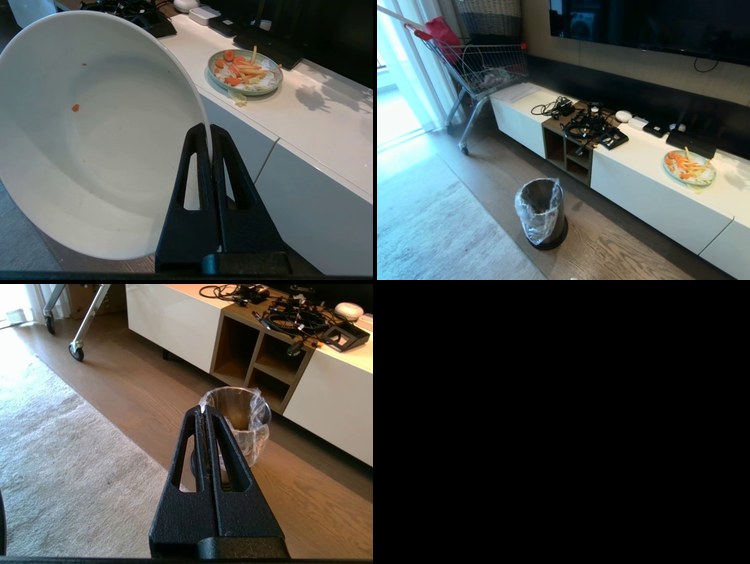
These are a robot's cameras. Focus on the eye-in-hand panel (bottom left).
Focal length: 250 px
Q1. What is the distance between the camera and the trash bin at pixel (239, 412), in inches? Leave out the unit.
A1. 33.7

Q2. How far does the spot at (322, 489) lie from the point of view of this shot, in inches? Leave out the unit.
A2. 37.2

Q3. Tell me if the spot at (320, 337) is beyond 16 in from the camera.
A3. yep

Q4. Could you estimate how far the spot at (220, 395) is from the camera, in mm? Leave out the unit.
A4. 818

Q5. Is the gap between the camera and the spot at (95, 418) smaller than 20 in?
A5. nope

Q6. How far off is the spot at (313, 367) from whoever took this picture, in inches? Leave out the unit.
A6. 33.4

